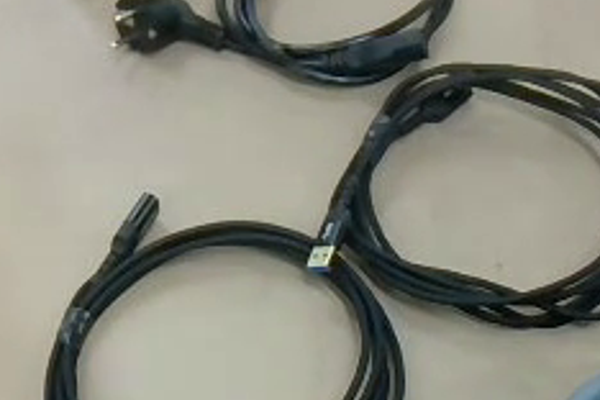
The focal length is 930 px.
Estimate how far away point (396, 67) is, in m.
0.524
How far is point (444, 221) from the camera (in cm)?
47.8
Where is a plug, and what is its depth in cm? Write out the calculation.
Pixel: (150, 19)
Edge pixels: (116, 21), (211, 21)
Size in pixels = 211 − 116 = 95 px
Real size ≈ 5.8 cm
Depth = focal length × real size / size in pixels = 930 × 5.8 / 95 = 56.8 cm
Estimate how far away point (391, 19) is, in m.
0.558
